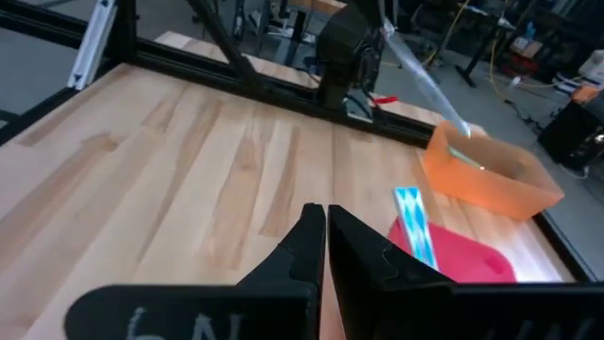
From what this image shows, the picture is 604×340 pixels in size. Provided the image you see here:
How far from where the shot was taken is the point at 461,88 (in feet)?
12.037

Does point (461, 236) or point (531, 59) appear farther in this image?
point (531, 59)

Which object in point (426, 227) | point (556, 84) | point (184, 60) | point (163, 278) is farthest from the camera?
point (556, 84)

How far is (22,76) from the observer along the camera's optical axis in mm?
427

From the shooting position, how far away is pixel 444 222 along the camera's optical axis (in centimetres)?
44.0

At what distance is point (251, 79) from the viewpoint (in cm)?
53.2

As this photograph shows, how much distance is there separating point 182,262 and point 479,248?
299 millimetres

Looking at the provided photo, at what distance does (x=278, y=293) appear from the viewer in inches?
1.37

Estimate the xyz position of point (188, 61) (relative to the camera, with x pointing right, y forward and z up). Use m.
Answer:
(-0.205, 0.560, 0.195)

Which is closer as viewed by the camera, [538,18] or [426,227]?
[426,227]

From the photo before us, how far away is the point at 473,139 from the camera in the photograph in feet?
1.810

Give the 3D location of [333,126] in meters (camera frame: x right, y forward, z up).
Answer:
(0.056, 0.558, 0.078)

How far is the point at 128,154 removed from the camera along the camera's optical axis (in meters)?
0.371

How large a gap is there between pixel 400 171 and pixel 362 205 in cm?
12.5

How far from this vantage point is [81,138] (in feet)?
1.206

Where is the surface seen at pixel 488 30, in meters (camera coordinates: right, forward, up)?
(2.382, 3.929, 1.780)

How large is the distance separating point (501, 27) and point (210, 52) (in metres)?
4.218

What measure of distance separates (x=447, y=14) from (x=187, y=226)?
419.0 centimetres

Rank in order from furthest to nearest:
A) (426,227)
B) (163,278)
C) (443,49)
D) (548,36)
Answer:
(548,36) → (443,49) → (426,227) → (163,278)

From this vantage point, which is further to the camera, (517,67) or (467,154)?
(517,67)

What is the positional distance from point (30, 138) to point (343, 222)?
1.344 feet

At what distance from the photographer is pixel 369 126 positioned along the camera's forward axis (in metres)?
0.566

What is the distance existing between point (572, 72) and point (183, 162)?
19.542 feet
